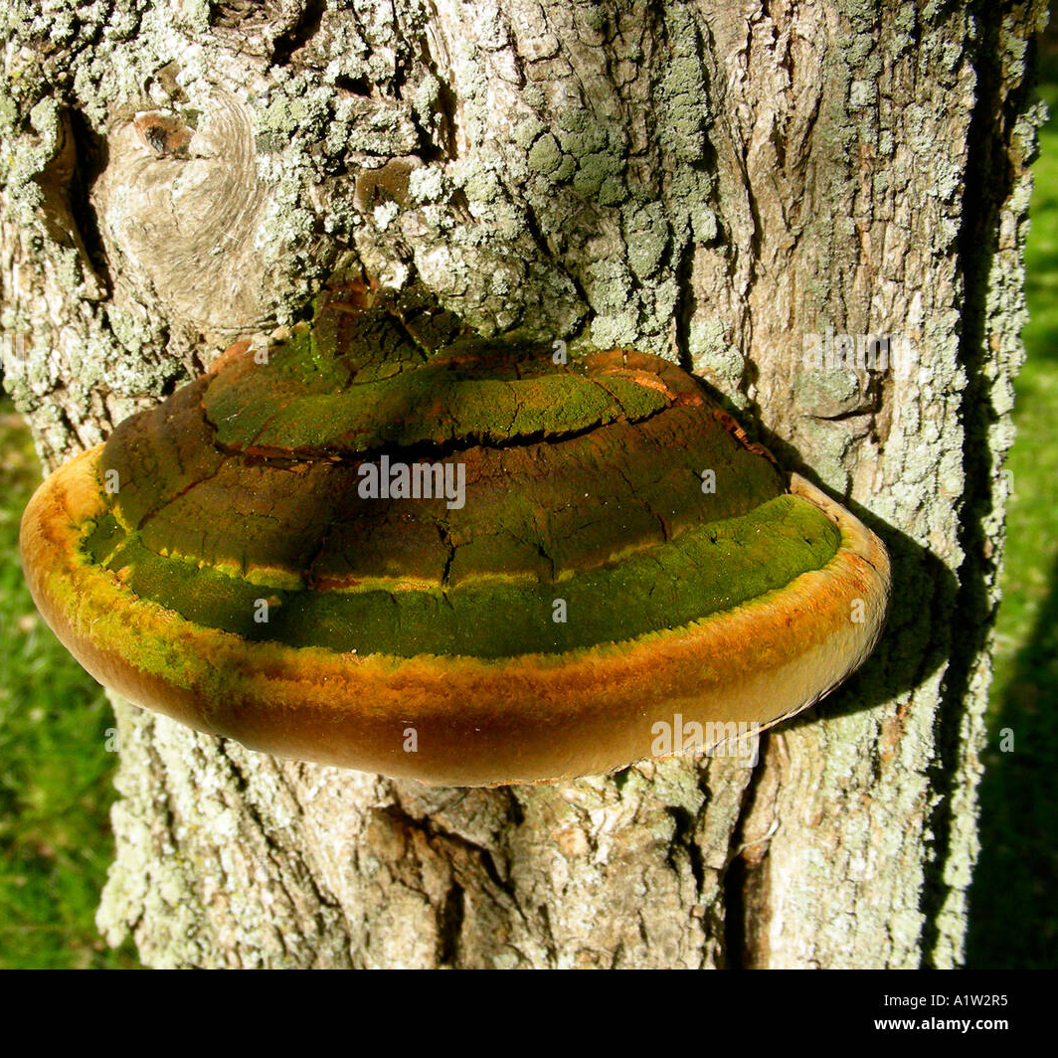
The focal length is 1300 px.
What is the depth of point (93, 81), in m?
0.436
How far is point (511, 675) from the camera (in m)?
0.341
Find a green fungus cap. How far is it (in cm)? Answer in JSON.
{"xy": [430, 540], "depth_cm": 36.2}
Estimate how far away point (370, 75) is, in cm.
41.6
